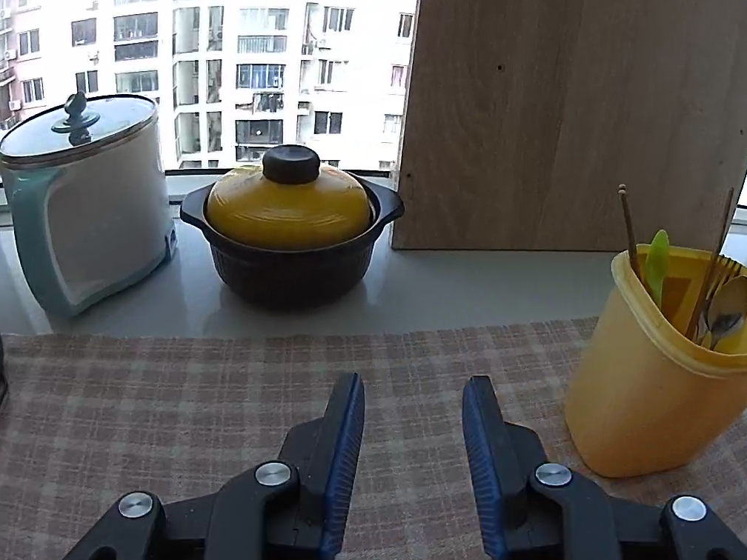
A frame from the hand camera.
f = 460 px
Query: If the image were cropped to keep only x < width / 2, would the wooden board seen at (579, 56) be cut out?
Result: Yes
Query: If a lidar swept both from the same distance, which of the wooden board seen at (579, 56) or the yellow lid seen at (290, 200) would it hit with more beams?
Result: The wooden board
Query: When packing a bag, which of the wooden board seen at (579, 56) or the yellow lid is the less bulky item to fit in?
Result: The yellow lid
